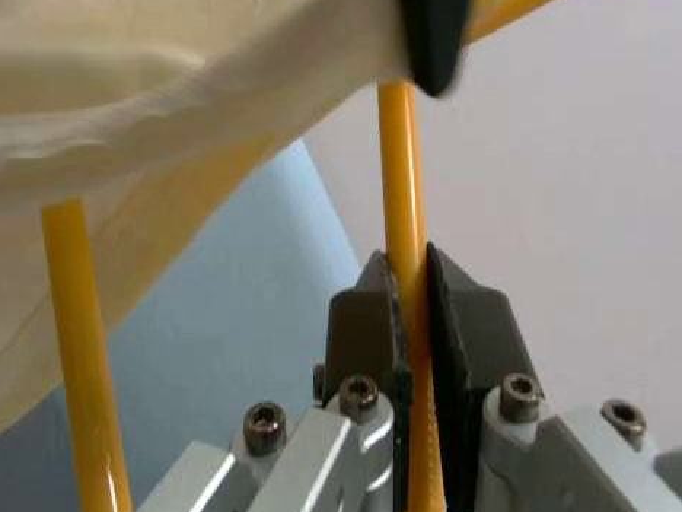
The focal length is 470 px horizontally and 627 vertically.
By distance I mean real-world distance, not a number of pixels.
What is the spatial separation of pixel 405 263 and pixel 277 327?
17.99 inches

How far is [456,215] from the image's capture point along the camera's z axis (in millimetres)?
664

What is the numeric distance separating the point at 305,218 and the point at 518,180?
0.29m

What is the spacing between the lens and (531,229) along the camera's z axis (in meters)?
0.64

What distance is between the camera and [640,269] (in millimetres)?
596

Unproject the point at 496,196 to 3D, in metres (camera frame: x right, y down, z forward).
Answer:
(0.216, -0.062, 0.651)

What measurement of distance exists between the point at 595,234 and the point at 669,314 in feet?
0.39

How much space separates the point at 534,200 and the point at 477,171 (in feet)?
0.27

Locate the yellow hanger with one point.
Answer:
(400, 169)

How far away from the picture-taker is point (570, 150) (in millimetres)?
620

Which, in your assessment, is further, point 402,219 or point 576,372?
point 576,372

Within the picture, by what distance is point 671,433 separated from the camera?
58.2 centimetres

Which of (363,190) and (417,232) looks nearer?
(417,232)

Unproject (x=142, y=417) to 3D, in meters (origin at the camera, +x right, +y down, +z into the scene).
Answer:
(-0.246, 0.151, 0.591)

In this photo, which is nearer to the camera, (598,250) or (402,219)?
(402,219)

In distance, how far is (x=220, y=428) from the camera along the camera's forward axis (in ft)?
1.88

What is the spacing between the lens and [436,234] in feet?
2.18

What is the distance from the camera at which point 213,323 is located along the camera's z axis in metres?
0.59
